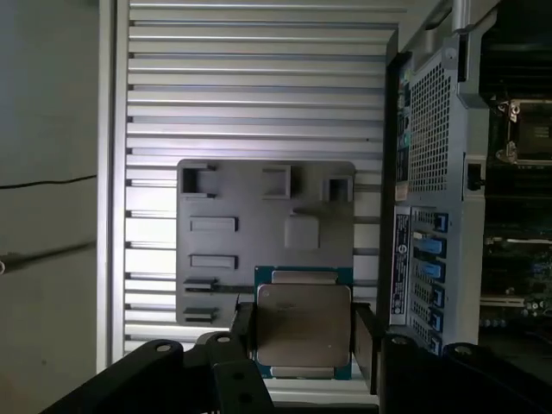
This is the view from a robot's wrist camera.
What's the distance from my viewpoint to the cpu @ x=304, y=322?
15.7 cm

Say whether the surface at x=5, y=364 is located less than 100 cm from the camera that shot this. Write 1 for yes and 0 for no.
0

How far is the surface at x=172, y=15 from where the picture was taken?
42.1 cm

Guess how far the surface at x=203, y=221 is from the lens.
41.2 cm

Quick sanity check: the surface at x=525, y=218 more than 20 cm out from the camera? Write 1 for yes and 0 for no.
1

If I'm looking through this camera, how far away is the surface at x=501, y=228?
39.3 cm

